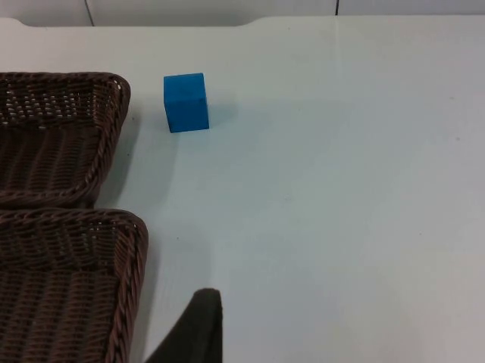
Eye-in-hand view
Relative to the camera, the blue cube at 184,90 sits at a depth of 0.548 meters.
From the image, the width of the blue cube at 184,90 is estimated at 0.049 meters.
